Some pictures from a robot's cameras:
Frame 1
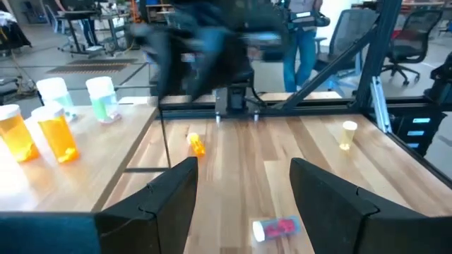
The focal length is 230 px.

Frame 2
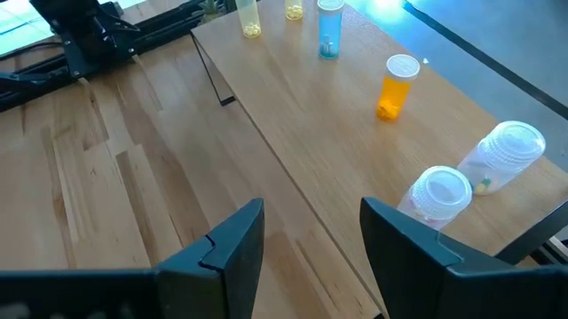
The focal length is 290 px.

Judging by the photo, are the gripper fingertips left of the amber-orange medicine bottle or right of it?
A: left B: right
A: left
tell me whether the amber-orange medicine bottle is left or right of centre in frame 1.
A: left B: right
A: left
